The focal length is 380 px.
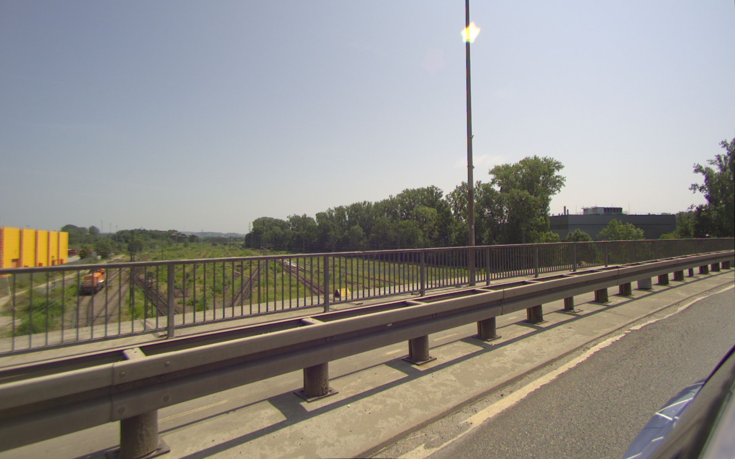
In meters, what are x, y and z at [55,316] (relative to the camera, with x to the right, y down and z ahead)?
(-40.50, 11.57, 50.09)

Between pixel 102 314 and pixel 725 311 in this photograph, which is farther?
pixel 102 314

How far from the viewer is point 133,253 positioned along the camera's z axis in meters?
53.3

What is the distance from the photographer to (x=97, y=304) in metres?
60.7

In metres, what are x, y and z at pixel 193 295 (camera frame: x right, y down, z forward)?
(-29.50, 11.91, 66.30)

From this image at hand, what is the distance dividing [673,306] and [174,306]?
62.9 metres

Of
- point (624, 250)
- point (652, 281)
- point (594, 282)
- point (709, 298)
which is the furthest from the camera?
point (624, 250)

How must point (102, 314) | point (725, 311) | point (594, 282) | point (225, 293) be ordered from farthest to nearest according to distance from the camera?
point (225, 293) > point (102, 314) > point (725, 311) > point (594, 282)

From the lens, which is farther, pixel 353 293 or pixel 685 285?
pixel 353 293

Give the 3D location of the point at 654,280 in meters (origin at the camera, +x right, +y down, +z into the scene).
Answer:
(6.93, 1.26, 9.01)

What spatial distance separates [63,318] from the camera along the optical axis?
159 ft

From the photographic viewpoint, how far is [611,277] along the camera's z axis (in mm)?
6990

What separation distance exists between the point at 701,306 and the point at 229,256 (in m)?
8.44

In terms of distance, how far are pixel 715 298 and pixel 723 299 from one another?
16 cm

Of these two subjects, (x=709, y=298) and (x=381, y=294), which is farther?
(x=381, y=294)

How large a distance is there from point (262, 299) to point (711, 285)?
55509mm

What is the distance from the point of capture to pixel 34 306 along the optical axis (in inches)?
2115

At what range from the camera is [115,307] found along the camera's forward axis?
57.8 metres

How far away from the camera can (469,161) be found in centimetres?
978

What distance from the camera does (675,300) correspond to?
24.8 ft

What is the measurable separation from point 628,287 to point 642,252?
972 cm

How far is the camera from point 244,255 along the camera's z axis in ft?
18.4

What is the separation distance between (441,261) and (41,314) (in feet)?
172
